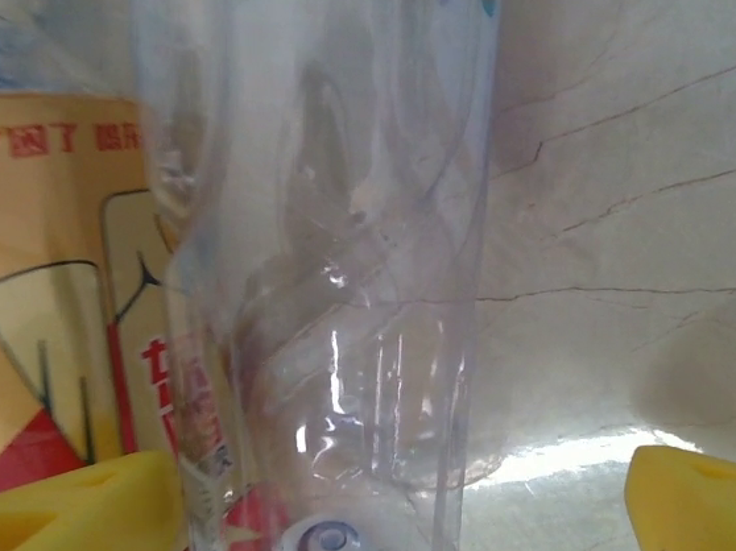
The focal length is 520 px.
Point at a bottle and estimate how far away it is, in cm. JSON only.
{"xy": [315, 94], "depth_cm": 11.8}
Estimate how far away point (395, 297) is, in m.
0.122
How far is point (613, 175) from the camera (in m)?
0.096
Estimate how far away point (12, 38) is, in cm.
15.7
